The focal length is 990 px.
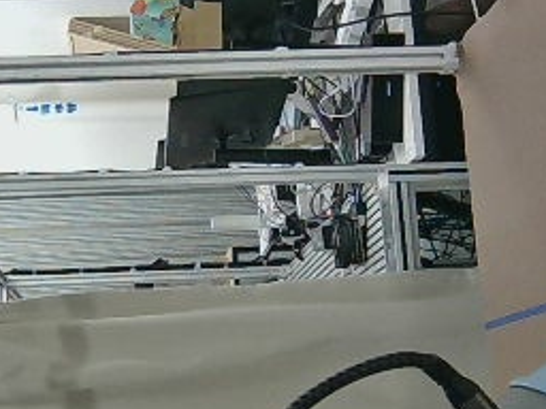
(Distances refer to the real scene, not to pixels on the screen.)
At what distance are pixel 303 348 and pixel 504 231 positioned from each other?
0.685 meters

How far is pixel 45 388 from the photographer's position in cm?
183.8

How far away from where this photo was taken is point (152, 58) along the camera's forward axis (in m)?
1.378

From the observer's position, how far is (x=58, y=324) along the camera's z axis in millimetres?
1864

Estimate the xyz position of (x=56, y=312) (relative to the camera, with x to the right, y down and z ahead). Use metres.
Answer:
(-0.419, 0.209, 1.876)

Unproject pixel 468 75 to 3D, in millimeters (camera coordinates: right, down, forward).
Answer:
(268, -178, 1419)

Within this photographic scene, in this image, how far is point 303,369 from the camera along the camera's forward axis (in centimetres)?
188.5

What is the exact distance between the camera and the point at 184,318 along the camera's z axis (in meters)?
1.890

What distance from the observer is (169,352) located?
1869mm

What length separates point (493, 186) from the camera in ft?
4.353

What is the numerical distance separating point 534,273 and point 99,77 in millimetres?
635

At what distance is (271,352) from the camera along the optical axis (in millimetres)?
1886

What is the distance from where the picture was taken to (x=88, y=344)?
1.858 meters

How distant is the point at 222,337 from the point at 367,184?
0.483 meters

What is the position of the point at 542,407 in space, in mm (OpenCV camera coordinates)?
(118, 90, 443)
